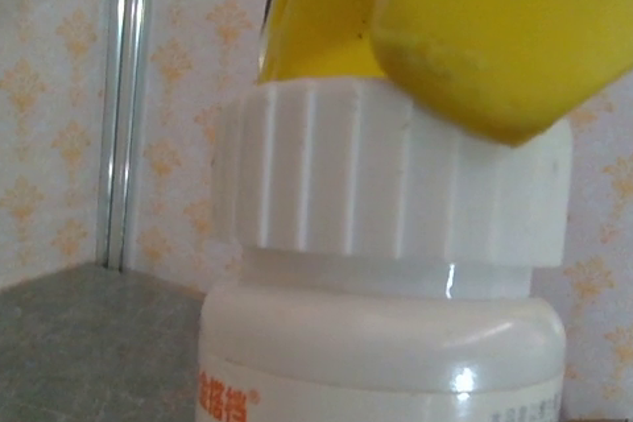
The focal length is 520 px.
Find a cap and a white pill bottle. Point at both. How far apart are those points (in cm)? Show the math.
Cap: pixel (334, 165), depth ≈ 5.1 cm
White pill bottle: pixel (381, 356), depth ≈ 5.0 cm
Gap in the image plane ≈ 1.9 cm
Depth gap = 5.1 - 5.0 = 0.1 cm
Total distance = √(gap in the image plane² + depth gap²) = √(1.9² + 0.1²) = 1.9 cm
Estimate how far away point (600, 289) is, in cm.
60.7
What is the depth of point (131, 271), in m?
0.750
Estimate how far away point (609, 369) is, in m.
0.631
